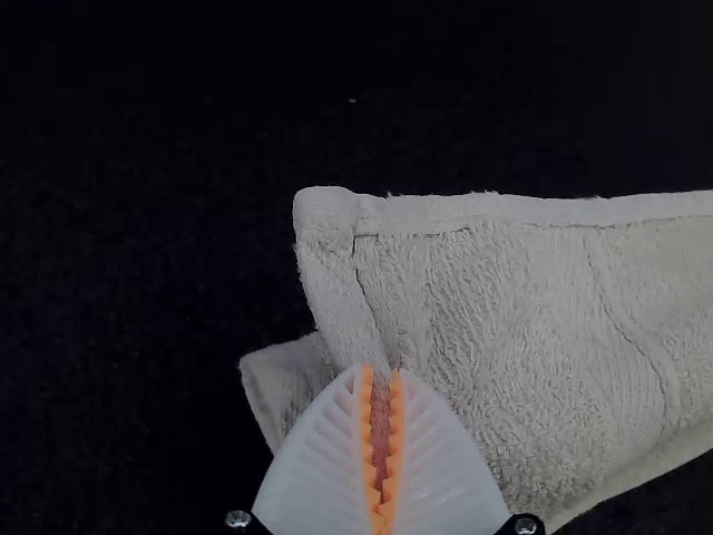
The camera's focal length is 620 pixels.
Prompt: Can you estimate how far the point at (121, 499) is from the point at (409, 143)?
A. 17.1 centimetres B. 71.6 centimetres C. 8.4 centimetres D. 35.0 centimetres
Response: A.

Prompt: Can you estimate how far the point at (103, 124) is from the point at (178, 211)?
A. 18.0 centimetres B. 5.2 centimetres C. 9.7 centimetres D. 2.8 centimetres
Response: B.

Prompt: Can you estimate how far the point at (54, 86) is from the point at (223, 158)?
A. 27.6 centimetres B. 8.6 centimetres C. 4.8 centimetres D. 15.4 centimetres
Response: B.

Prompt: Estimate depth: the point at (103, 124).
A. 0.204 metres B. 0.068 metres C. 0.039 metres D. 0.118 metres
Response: A.

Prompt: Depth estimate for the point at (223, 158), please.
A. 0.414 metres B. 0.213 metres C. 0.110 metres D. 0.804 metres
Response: B.

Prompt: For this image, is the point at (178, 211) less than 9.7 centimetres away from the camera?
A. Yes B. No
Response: B.

